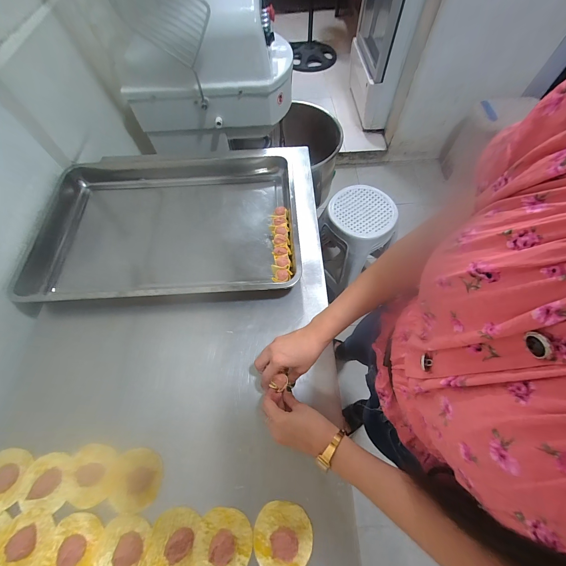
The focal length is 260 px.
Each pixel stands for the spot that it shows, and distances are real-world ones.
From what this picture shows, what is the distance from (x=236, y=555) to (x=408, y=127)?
201.9cm

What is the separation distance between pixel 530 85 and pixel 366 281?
181.8 cm

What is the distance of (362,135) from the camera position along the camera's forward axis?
1.75 meters

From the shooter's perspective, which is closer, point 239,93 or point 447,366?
point 447,366

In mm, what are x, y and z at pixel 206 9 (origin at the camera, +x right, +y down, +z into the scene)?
(-185, -654, 619)

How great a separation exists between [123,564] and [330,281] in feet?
3.56

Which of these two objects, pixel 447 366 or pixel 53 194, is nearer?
pixel 447 366

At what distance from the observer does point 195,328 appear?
51.8 cm

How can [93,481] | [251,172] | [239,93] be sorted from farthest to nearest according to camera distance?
[239,93] → [251,172] → [93,481]

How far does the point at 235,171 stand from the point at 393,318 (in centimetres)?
55.0

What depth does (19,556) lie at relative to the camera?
357 millimetres

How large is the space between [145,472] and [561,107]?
0.63m

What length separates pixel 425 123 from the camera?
1.57 metres

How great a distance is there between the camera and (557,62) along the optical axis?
1.25 m

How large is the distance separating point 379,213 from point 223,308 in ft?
2.51

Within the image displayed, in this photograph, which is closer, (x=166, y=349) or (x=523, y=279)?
(x=523, y=279)

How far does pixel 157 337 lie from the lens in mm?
509

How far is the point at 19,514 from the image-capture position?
1.264 ft

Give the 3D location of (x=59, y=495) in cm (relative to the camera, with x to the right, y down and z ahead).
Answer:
(-34.8, 33.0, 39.6)

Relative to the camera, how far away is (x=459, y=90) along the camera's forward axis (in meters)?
1.39

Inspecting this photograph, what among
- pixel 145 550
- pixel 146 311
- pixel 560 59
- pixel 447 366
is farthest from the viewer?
pixel 560 59

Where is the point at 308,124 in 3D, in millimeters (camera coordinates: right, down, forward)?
(124, -806, 1311)

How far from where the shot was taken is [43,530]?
37.5 centimetres
